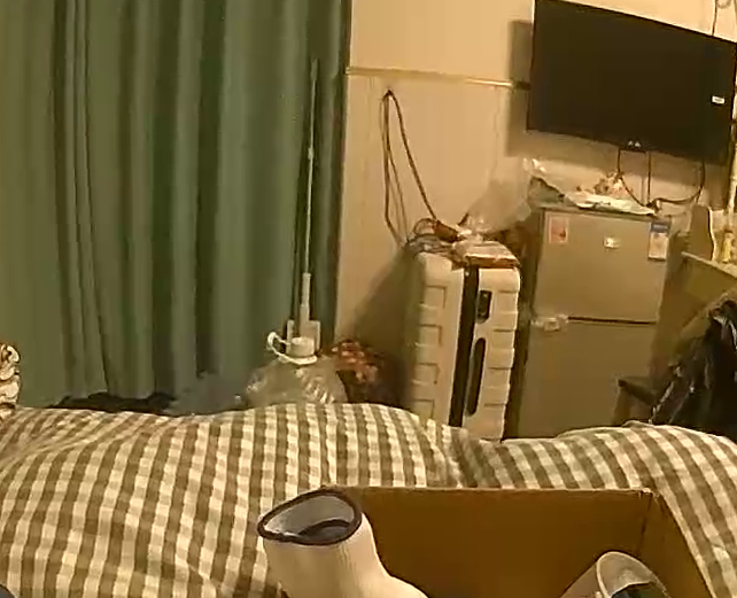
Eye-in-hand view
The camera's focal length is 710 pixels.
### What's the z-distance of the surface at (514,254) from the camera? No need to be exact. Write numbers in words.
two hundred one centimetres

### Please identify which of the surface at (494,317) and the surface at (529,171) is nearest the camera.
the surface at (494,317)

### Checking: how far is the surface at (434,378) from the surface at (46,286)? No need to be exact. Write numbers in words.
one hundred twenty-seven centimetres

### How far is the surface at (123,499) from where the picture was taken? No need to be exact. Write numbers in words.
forty-five centimetres

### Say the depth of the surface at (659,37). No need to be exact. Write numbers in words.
two hundred seven centimetres

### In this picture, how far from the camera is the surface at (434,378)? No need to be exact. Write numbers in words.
one hundred ninety-one centimetres

